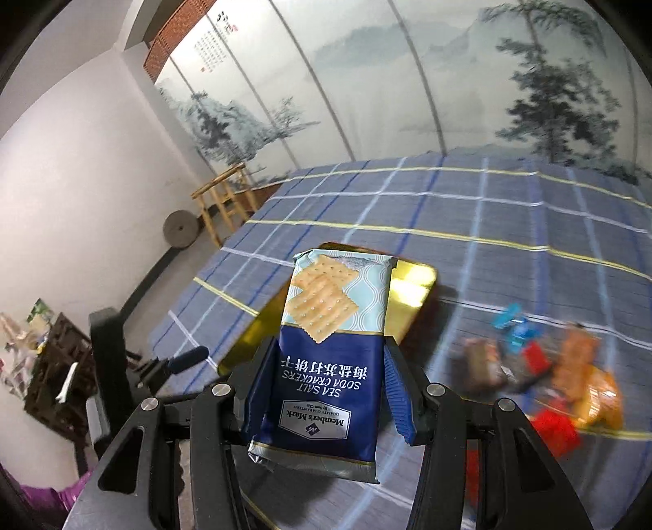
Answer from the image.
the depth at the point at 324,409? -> 92 mm or so.
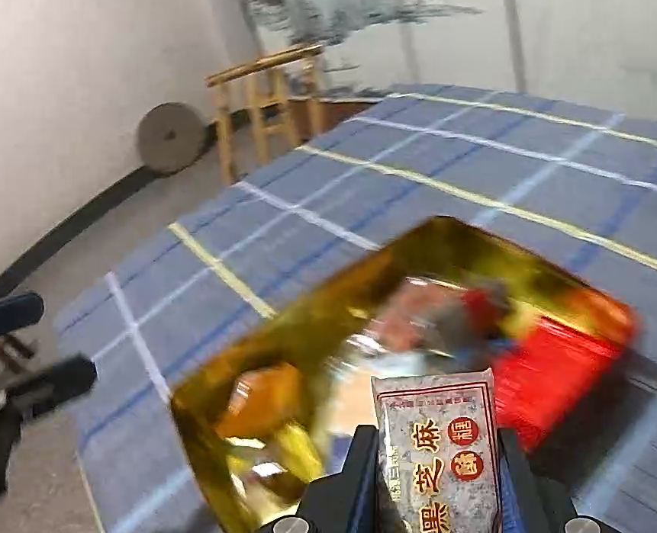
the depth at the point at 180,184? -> 2856 mm or so.
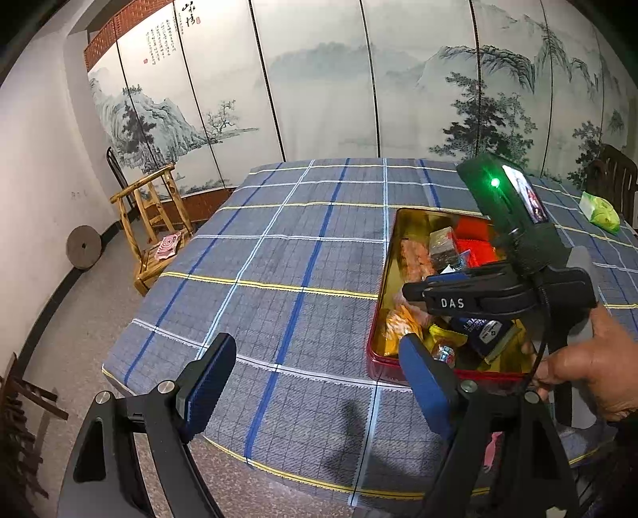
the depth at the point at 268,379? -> 232 mm or so.
